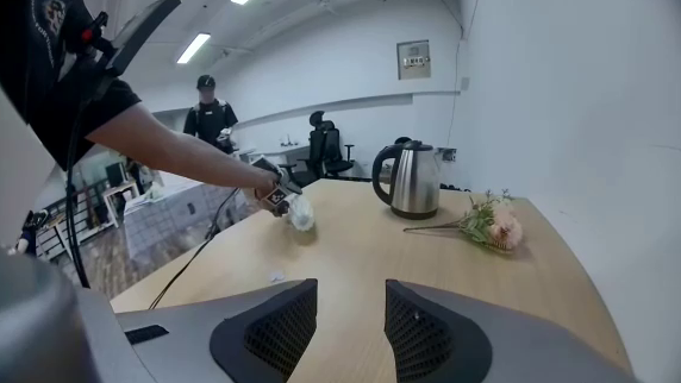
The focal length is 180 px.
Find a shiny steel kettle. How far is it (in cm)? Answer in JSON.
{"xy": [414, 180], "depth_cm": 49.4}
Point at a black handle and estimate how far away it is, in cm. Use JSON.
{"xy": [393, 150], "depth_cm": 51.9}
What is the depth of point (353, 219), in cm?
55.0
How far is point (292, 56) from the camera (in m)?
2.820
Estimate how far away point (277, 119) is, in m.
3.597
